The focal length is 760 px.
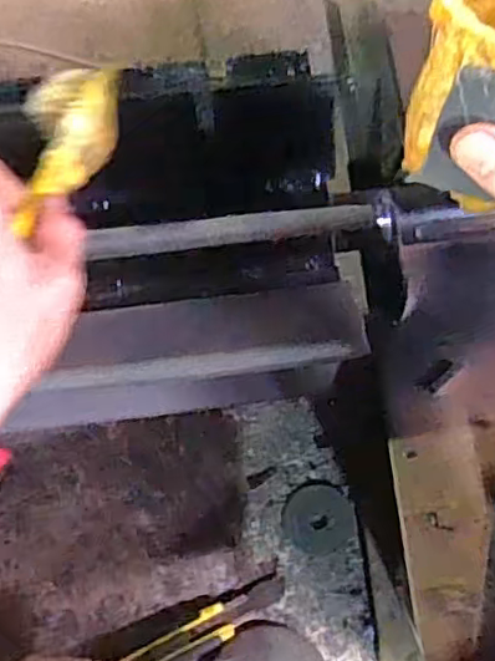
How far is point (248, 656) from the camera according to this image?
60.1 centimetres

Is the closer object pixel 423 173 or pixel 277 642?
pixel 423 173

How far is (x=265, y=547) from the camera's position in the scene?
2.106 ft

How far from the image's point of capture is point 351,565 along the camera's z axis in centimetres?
62.7

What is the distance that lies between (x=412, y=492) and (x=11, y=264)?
0.27 meters

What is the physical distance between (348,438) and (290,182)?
0.907 feet

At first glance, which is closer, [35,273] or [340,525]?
[35,273]

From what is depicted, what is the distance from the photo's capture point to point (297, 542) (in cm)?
64.2

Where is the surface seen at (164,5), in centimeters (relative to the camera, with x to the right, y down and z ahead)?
(-9.6, -37.8, 88.8)

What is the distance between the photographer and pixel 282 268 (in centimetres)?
48.4

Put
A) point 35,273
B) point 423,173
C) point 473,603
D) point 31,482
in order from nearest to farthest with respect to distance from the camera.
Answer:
point 423,173 < point 35,273 < point 473,603 < point 31,482

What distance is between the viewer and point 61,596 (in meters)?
0.64

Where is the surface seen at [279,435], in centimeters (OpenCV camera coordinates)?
(2.9, 9.4, 68.5)

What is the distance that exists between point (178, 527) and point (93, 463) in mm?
94

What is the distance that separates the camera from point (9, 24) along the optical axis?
883mm

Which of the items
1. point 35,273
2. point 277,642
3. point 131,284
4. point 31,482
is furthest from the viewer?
point 31,482

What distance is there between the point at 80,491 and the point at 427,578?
1.118ft

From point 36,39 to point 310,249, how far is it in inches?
22.03

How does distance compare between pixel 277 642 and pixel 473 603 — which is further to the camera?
pixel 277 642

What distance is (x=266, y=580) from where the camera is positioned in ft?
2.06

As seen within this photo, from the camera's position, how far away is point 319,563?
633mm

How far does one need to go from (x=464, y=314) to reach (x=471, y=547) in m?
0.14

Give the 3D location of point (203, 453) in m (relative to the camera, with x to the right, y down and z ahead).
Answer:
(-0.039, 0.110, 0.679)
